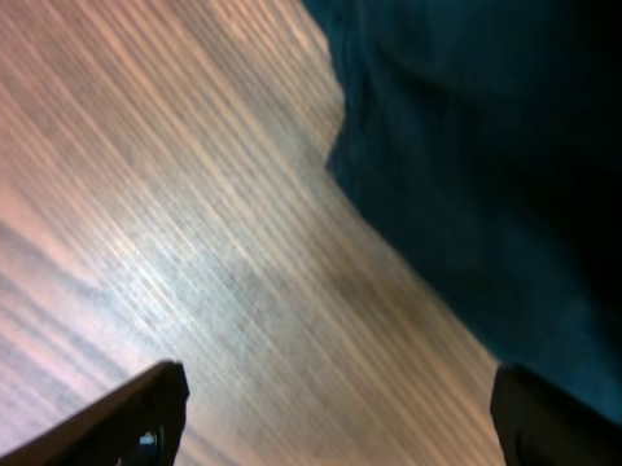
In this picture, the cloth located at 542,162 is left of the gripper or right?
right
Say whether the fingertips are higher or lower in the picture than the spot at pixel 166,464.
higher
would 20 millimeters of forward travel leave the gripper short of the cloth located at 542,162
yes
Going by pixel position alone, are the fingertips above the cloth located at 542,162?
no
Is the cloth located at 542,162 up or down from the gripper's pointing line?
up
